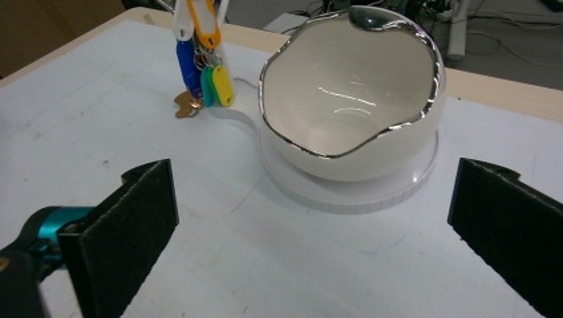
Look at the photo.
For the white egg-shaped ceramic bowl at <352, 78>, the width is 12 centimeters.
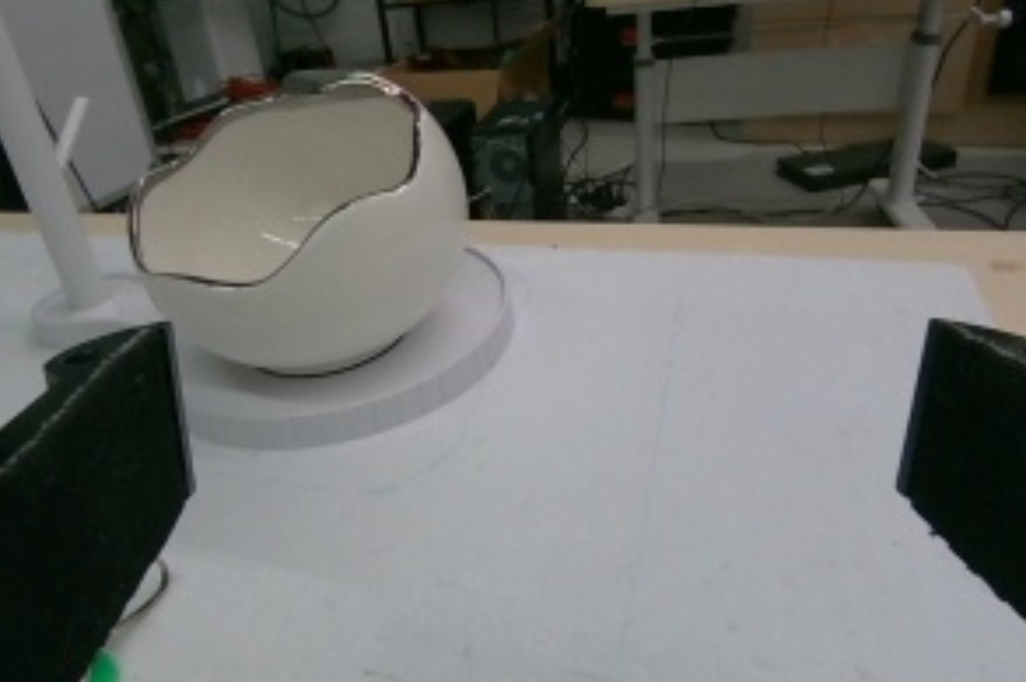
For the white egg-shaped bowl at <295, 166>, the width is 12 centimeters.
